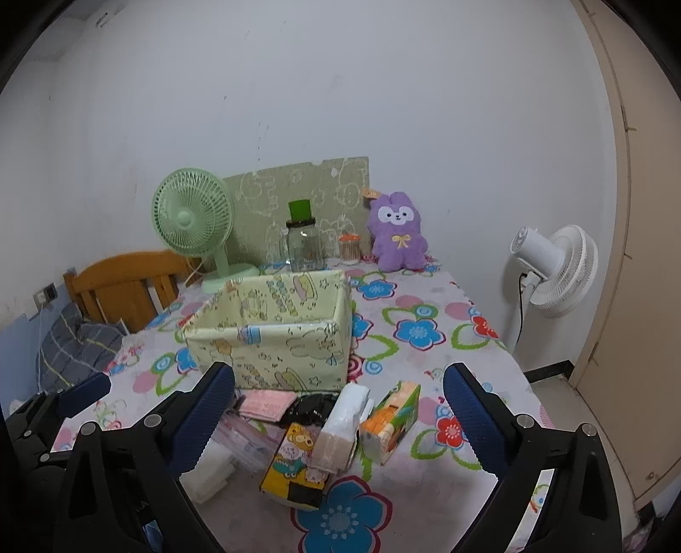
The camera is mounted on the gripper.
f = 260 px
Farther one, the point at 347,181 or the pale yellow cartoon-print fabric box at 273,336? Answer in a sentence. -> Between the pale yellow cartoon-print fabric box at 273,336 and the point at 347,181, the one that lies farther from the camera is the point at 347,181.
